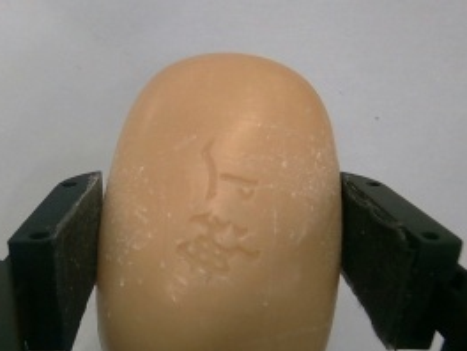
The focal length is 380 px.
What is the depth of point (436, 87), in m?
0.19
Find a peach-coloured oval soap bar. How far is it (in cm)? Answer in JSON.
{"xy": [220, 240], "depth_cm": 7.9}
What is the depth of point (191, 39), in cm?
19.0
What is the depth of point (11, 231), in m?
0.17
